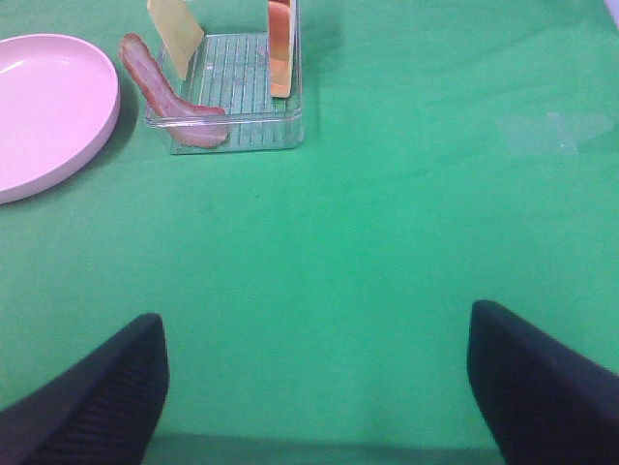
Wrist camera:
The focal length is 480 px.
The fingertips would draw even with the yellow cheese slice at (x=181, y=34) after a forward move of 16.2 in.
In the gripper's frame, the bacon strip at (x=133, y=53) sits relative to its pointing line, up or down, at 2.1 in up.
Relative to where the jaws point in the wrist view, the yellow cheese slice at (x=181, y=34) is 2.6 in up.
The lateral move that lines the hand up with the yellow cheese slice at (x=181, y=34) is 4.6 in left.
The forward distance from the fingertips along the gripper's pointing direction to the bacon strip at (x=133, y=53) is 12.0 in.
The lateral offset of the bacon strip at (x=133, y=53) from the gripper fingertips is 5.2 in left.
